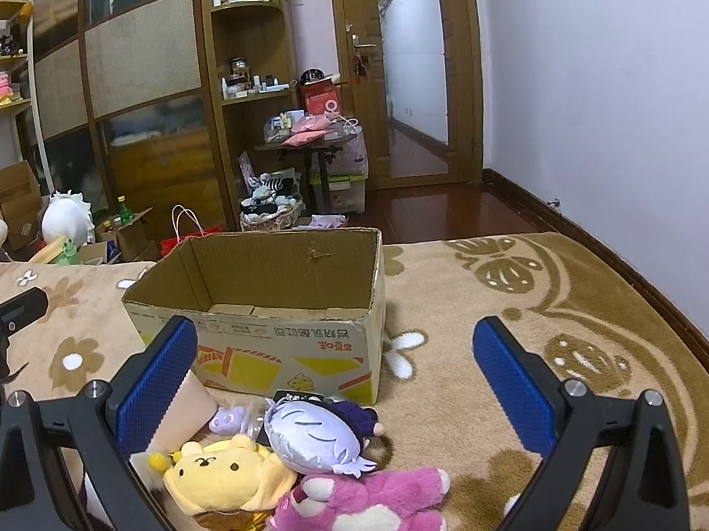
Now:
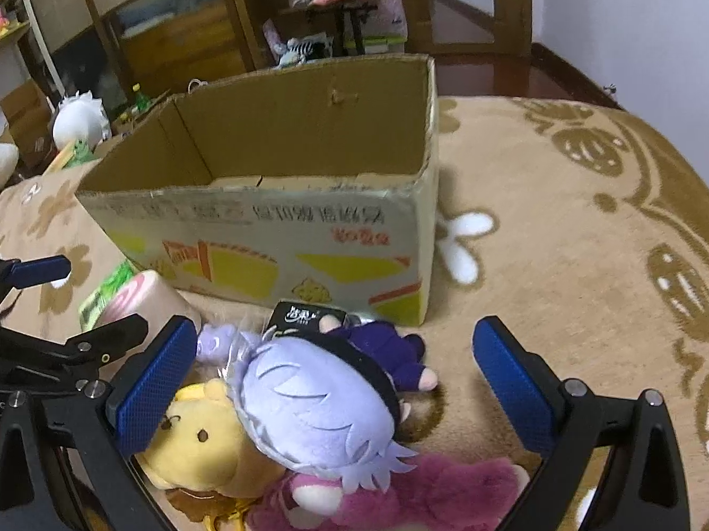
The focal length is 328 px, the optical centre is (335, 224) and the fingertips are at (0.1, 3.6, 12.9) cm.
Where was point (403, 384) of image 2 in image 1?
[364, 432]
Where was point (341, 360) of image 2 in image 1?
[327, 410]
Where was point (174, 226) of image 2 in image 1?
[210, 336]
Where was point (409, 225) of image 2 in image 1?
[362, 339]
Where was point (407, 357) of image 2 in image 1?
[366, 418]
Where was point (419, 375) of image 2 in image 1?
[373, 425]
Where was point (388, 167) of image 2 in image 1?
[348, 304]
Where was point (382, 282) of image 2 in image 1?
[347, 374]
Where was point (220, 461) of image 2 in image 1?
[247, 483]
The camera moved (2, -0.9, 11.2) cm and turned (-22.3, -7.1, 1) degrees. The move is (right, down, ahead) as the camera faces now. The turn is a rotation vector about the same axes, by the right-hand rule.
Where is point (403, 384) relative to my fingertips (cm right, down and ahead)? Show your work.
Same point in image 1: (364, 432)
Lens distortion: too large to triangulate
Estimated depth ≈ 13.5 cm
Right of the camera ≈ 3.1 cm
Down from the camera ≈ 7.3 cm
Offset = (right, down, depth) − fingertips = (3.1, 7.3, 13.5) − (0.1, 3.6, 12.9) = (3.0, 3.7, 0.6) cm
Is that point where the fingertips would close? no
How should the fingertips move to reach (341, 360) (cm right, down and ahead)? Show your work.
Same point in image 1: (327, 410)
Lens distortion: too large to triangulate
Estimated depth ≈ 11.6 cm
Right of the camera ≈ 0.2 cm
Down from the camera ≈ 5.2 cm
Offset = (right, down, depth) − fingertips = (0.2, 5.2, 11.6) − (0.1, 3.6, 12.9) = (0.1, 1.6, -1.3) cm
Is that point where the fingertips would close? maybe
